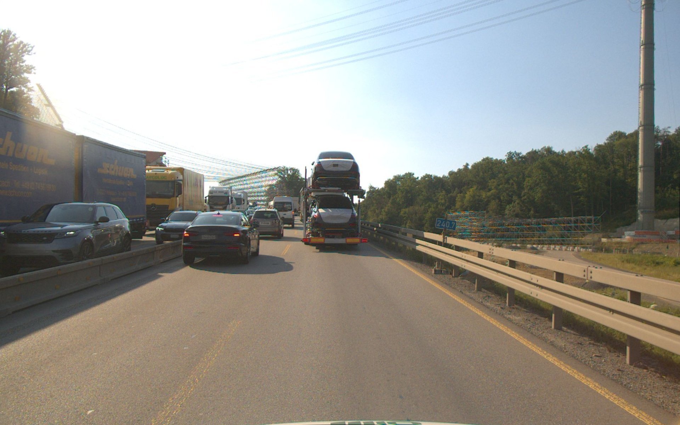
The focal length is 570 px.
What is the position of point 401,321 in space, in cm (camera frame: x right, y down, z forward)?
(80, 153, 817)

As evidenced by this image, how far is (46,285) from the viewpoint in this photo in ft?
31.1

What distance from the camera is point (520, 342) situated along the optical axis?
6.85 metres

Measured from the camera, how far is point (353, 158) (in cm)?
2193

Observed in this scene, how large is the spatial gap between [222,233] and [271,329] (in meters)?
7.89

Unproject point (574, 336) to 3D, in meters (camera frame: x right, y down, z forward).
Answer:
(3.00, 1.59, 7.48)

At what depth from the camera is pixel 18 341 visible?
670 cm

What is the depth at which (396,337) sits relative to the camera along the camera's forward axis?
7129 millimetres

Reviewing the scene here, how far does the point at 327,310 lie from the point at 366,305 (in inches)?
33.1

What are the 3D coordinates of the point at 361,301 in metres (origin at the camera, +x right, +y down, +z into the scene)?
(0.27, 1.52, 9.85)

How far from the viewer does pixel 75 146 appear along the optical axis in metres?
19.9

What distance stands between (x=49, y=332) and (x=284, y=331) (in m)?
2.91

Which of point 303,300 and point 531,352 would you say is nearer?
point 531,352

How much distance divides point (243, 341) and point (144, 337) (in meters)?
1.21

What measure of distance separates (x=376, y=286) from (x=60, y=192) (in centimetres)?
1212

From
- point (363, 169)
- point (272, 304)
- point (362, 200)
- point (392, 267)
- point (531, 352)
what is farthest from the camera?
point (362, 200)

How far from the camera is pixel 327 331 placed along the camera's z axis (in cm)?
747

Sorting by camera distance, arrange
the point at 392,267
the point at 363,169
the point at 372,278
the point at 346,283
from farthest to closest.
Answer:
the point at 363,169, the point at 392,267, the point at 372,278, the point at 346,283

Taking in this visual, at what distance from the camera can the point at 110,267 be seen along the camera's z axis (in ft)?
41.1

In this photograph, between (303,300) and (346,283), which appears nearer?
(303,300)

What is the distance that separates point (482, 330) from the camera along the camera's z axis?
24.6 feet

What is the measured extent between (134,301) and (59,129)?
11241mm

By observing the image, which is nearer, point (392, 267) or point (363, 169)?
point (392, 267)
